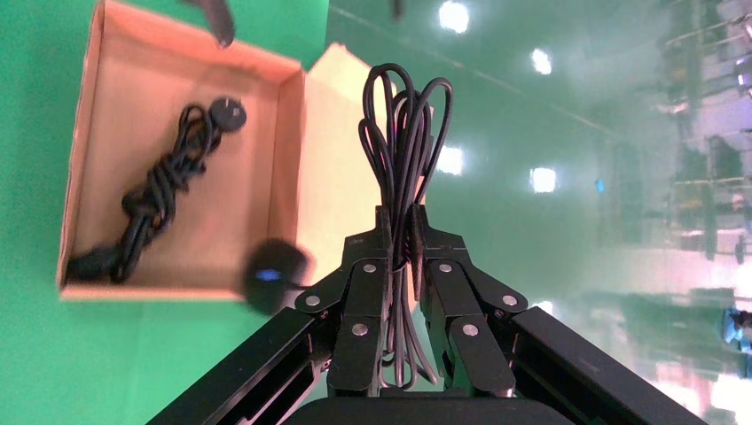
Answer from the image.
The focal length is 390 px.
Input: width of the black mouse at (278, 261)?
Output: 6.1 cm
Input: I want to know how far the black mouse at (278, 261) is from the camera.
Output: 42.8 cm
